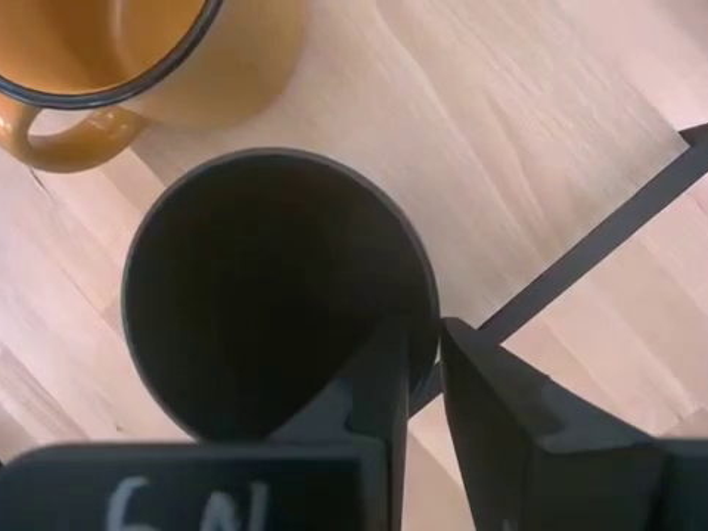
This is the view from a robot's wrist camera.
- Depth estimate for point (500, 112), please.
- Roughly 22.0 cm
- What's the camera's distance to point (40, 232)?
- Roughly 42.7 cm
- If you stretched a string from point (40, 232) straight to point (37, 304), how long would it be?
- Roughly 6.5 cm
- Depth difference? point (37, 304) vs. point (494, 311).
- Roughly 21.9 cm
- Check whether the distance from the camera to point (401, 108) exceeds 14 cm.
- Yep
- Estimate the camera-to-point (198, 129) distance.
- Roughly 23.7 cm
